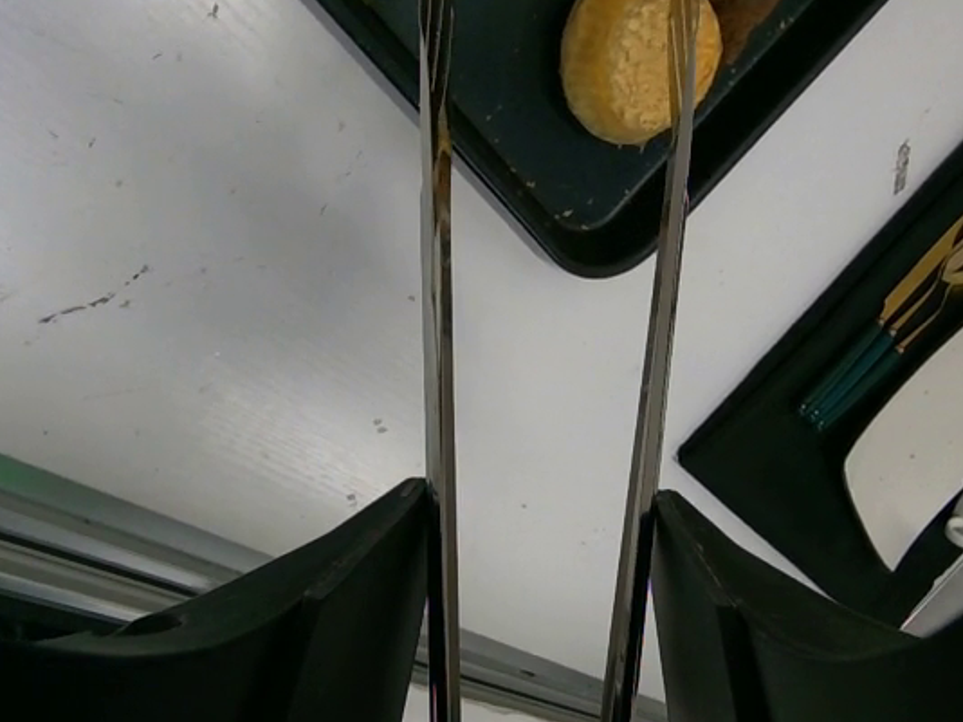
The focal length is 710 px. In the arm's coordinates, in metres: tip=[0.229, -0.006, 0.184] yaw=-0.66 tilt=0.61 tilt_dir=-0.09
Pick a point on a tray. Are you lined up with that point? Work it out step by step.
Tray: at (585, 194)
Going straight down, the gripper lands at: (325, 248)
Gap right in the image ≈ 0.117 m
Gap up in the image ≈ 0.007 m
Image right, in the arm's axes = (cos(yaw), sin(yaw)) = (cos(-0.66), sin(-0.66)) = (0.790, -0.613)
Image up, in the arm's axes = (-sin(yaw), cos(yaw)) = (0.613, 0.790)
Move = gap right * image right + gap up * image up = 0.117 * (0.790, -0.613) + 0.007 * (0.613, 0.790) = (0.097, -0.066) m
Target = tip + move = (0.229, -0.006) + (0.097, -0.066) = (0.326, -0.072) m
Distance to move = sqrt(0.097^2 + (-0.066)^2) = 0.117 m
Lined up (within 0.02 m)? 0.117 >= 0.02, so no
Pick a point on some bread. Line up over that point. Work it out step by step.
Bread: at (615, 58)
Going straight down, the gripper lands at: (325, 248)
Gap right in the image ≈ 0.106 m
Gap up in the image ≈ 0.066 m
Image right, in the arm's axes = (cos(yaw), sin(yaw)) = (cos(-0.66), sin(-0.66)) = (0.790, -0.613)
Image up, in the arm's axes = (-sin(yaw), cos(yaw)) = (0.613, 0.790)
Move = gap right * image right + gap up * image up = 0.106 * (0.790, -0.613) + 0.066 * (0.613, 0.790) = (0.124, -0.013) m
Target = tip + move = (0.229, -0.006) + (0.124, -0.013) = (0.353, -0.019) m
Distance to move = sqrt(0.124^2 + (-0.013)^2) = 0.125 m
Lined up already (within 0.02 m)? 0.125 >= 0.02, so no
